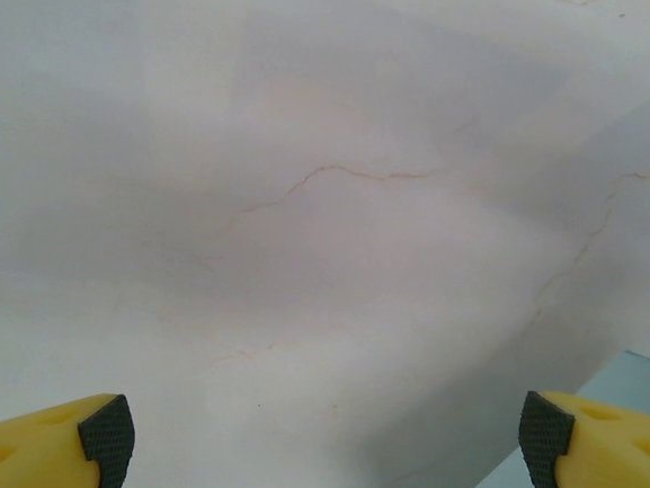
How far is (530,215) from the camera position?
0.293 m

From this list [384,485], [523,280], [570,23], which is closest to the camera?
[384,485]

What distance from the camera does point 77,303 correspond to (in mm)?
192

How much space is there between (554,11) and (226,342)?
0.384 m

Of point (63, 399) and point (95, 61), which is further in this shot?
point (95, 61)

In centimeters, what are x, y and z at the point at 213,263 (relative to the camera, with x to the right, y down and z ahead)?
(-5.5, 0.9, 21.7)

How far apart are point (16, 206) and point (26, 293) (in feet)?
0.135

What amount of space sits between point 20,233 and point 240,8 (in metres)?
0.183

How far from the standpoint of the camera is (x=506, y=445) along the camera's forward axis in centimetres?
23.4

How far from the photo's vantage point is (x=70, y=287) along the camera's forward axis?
19.4 centimetres

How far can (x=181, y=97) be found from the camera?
24.1cm

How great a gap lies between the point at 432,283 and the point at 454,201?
0.058 meters

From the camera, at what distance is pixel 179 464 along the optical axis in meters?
0.184

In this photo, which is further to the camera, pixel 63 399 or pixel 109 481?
pixel 63 399

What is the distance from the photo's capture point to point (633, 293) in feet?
0.985

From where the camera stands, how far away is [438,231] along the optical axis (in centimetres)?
26.6

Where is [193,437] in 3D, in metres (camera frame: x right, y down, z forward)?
(-0.057, 0.084, 0.189)

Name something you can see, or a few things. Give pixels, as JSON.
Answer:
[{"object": "card", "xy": [634, 388]}]
